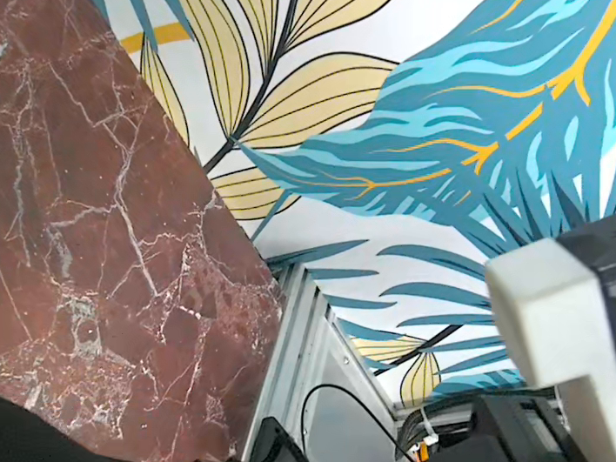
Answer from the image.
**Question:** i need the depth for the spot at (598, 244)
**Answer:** around 6.6 inches

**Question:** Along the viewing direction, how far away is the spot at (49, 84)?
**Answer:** around 17.9 inches

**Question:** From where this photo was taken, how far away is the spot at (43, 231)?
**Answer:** around 15.9 inches

